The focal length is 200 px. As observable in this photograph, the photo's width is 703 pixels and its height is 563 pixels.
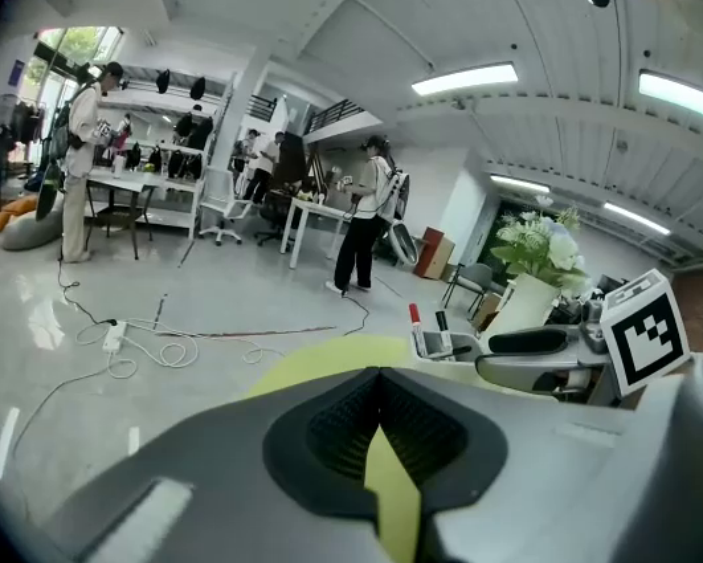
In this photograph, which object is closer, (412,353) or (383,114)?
(412,353)

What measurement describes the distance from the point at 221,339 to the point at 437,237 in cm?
361.8

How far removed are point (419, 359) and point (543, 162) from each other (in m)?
4.156

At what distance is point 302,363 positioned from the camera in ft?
0.930

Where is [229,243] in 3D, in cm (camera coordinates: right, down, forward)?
(-153.4, -46.9, 233.2)

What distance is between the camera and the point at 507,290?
180.5 centimetres

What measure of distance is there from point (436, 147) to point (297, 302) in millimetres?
4135

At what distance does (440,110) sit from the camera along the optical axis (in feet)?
7.109

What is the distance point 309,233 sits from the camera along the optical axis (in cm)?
359.5

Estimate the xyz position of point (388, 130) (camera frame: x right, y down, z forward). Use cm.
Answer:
(73.3, -328.8, 366.3)

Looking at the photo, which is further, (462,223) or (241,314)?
(462,223)

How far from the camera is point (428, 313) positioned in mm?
2263

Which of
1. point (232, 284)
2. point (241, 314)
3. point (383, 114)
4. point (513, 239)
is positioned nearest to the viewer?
point (513, 239)

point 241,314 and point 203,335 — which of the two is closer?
point 203,335

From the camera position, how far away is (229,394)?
0.786 metres

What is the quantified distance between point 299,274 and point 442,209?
9.707 ft

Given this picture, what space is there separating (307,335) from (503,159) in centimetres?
442.6

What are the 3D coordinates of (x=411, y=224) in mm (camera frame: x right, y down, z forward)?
(1248, -1213, 4010)

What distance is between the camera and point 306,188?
2.538 metres

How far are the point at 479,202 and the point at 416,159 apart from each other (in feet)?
5.841

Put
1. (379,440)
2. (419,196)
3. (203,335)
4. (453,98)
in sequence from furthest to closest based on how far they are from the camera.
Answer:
(419,196) → (453,98) → (203,335) → (379,440)

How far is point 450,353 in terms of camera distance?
0.982 feet

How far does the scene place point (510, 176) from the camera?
8.745ft
